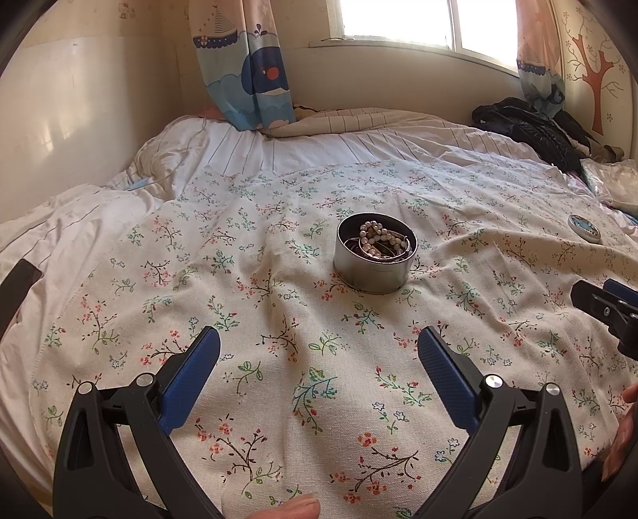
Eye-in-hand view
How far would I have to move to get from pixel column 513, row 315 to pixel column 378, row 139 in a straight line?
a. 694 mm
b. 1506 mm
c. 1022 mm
a
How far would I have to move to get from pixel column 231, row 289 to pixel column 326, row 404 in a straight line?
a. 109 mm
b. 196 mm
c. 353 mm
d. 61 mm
b
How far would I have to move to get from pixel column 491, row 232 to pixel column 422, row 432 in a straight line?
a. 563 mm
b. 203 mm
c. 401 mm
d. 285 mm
d
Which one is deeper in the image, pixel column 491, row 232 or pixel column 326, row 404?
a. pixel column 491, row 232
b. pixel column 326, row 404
a
